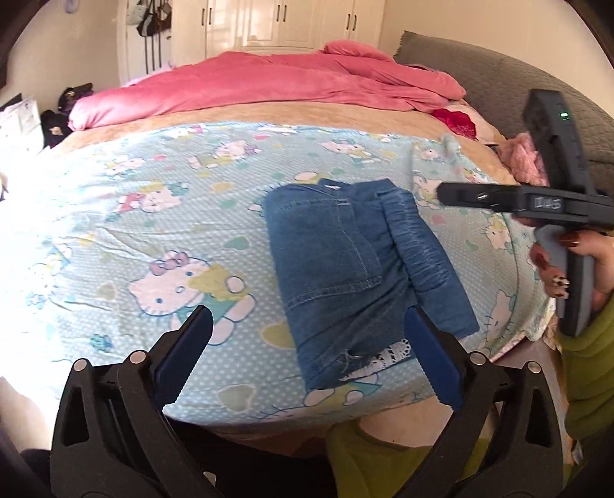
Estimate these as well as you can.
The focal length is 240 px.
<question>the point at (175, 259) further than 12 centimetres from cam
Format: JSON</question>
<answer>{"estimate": true}</answer>
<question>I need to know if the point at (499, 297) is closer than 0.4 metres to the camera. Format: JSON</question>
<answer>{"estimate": true}</answer>
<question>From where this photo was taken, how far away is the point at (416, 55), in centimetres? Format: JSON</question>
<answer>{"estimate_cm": 130.0}</answer>
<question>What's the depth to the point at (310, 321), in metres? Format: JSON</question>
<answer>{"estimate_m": 0.156}</answer>
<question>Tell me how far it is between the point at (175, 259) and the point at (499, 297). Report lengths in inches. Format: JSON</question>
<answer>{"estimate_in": 15.5}</answer>
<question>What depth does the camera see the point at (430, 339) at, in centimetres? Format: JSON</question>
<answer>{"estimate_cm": 8.1}</answer>
